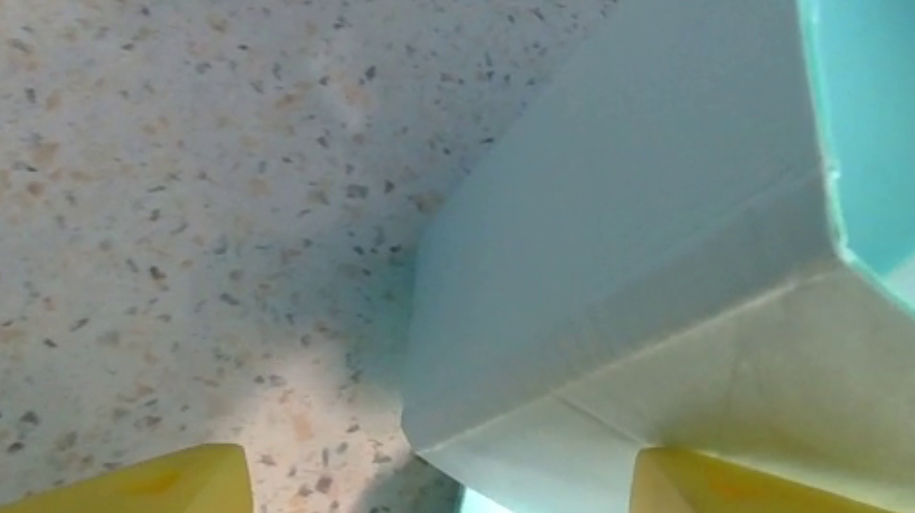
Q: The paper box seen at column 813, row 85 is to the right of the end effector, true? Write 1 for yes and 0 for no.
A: 1
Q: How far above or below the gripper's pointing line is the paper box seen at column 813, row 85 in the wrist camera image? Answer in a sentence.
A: Shift 2 inches up to line up.
